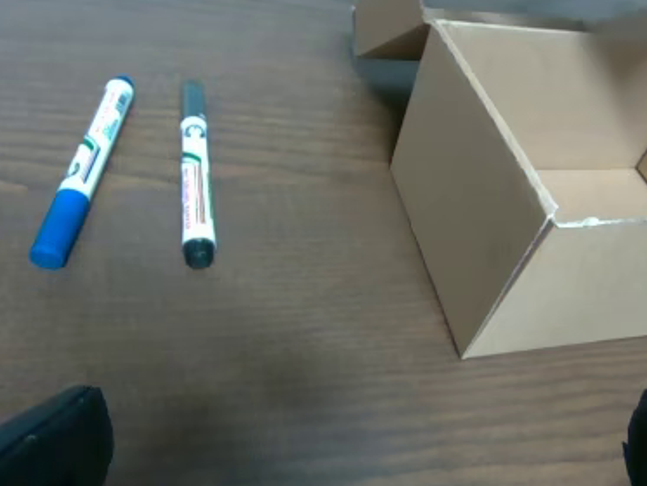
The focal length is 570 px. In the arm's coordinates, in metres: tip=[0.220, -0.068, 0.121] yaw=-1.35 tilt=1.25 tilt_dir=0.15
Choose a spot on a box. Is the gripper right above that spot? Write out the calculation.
Box: at (632, 195)
Spot straight below the gripper: below the picture
Error right in the picture: about 0.210 m
Error up in the picture: about 0.235 m
Picture right, in the arm's axes = (cos(yaw), sin(yaw)) = (cos(-1.35), sin(-1.35)) = (0.219, -0.976)
Picture up, in the arm's axes = (-sin(yaw), cos(yaw)) = (0.976, 0.219)
Move = error right * picture right + error up * picture up = 0.210 * (0.219, -0.976) + 0.235 * (0.976, 0.219) = (0.275, -0.153) m
Target = tip + move = (0.220, -0.068) + (0.275, -0.153) = (0.495, -0.221) m
Length of the move = sqrt(0.275^2 + (-0.153)^2) = 0.315 m
Lined up (within 0.02 m)? 0.315 >= 0.02, so no
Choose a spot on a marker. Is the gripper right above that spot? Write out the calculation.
Marker: at (70, 207)
Spot straight below the gripper: below the picture
Error right in the picture: about -0.117 m
Error up in the picture: about 0.148 m
Picture right, in the arm's axes = (cos(yaw), sin(yaw)) = (cos(-1.35), sin(-1.35)) = (0.219, -0.976)
Picture up, in the arm's axes = (-sin(yaw), cos(yaw)) = (0.976, 0.219)
Move = error right * picture right + error up * picture up = -0.117 * (0.219, -0.976) + 0.148 * (0.976, 0.219) = (0.119, 0.147) m
Target = tip + move = (0.220, -0.068) + (0.119, 0.147) = (0.339, 0.079) m
Length of the move = sqrt(0.119^2 + 0.147^2) = 0.189 m
Lined up (within 0.02 m)? 0.189 >= 0.02, so no
